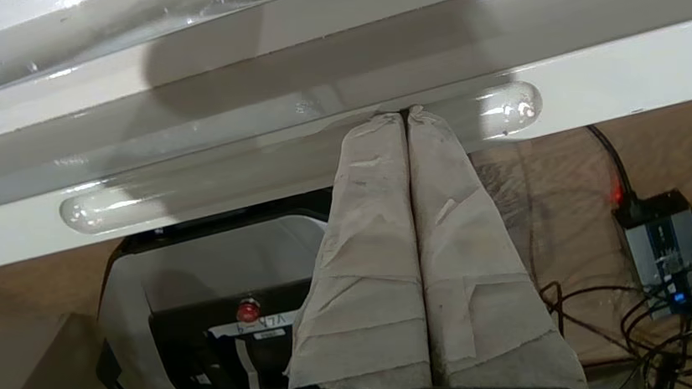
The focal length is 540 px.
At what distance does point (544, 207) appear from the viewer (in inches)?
32.24

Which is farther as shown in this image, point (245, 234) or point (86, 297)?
point (86, 297)

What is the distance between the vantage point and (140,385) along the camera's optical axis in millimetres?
752

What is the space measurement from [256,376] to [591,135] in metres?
0.579

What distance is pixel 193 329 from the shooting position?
2.190ft

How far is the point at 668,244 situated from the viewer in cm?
78.2

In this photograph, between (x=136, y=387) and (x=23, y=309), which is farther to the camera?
(x=23, y=309)

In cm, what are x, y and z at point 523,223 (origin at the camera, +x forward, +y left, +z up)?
(83.8, -27.7, -4.5)

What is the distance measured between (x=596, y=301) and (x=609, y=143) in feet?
0.947

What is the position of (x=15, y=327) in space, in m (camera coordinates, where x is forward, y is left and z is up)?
(1.060, 0.635, -0.254)

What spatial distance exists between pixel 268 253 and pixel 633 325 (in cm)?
64.1

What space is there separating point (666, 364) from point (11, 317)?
3.945 feet

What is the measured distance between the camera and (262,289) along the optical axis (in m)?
0.621

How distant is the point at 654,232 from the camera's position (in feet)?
2.536

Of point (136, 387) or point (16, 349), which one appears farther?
point (16, 349)

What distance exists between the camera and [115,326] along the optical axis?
0.688 meters

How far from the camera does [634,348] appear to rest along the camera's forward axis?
2.950 ft
